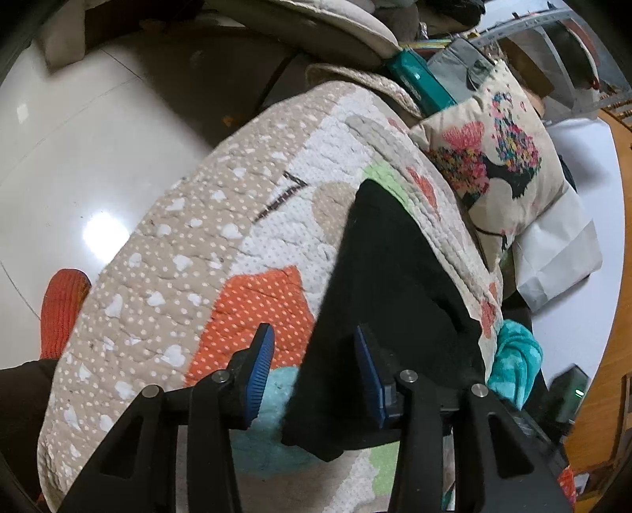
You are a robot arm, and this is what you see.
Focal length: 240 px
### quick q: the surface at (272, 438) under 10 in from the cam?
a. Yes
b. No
a

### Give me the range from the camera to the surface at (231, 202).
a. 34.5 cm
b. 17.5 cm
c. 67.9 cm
b

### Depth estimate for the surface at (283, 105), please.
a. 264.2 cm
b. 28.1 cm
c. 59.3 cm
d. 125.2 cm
b

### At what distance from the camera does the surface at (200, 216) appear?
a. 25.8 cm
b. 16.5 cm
b

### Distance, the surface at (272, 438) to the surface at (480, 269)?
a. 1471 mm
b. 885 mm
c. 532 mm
c

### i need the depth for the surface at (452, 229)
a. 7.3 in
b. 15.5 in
b

